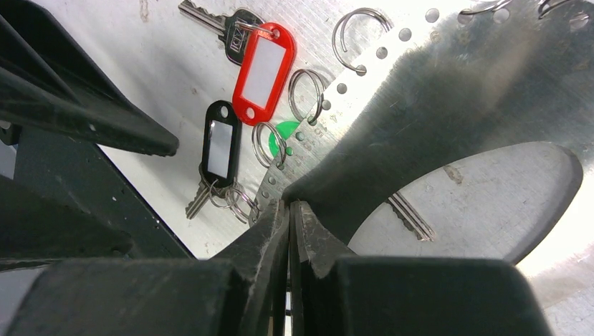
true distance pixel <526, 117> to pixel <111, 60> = 22cm.
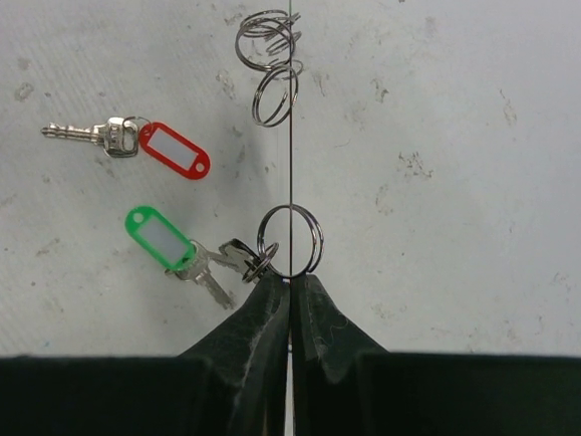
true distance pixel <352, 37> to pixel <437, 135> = 11cm.
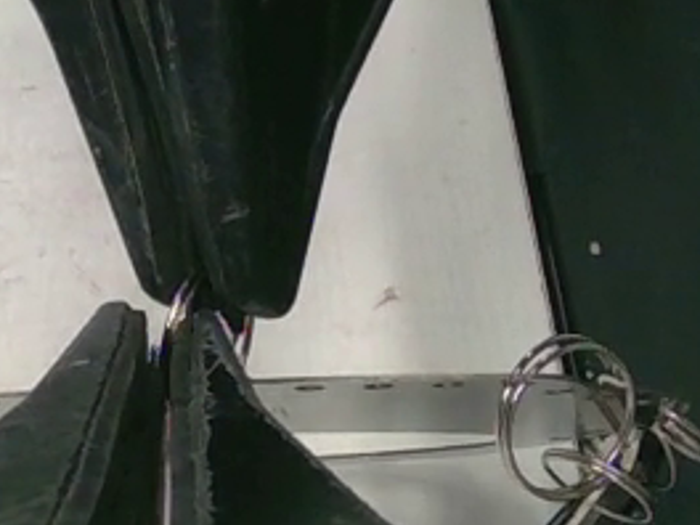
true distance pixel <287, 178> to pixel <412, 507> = 15cm.
